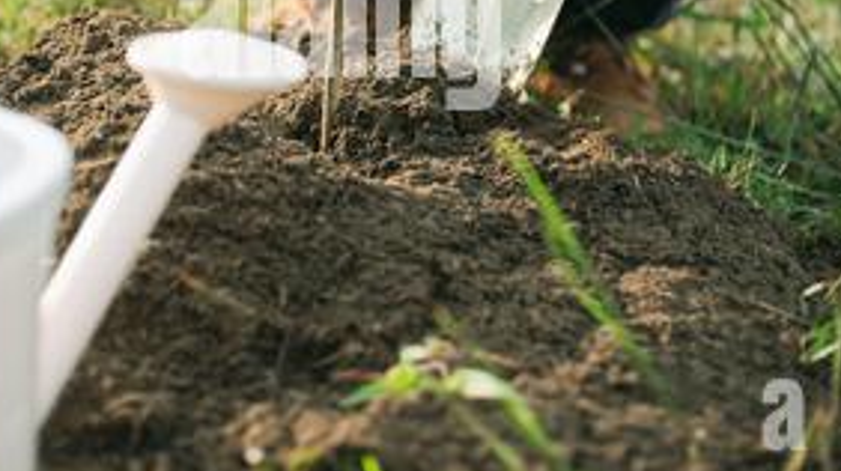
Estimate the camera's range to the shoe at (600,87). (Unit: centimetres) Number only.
190

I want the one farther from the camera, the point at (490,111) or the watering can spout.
point at (490,111)

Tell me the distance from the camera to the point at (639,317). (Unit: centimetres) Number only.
131

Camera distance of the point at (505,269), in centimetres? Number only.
135

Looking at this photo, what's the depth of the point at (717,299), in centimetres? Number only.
134

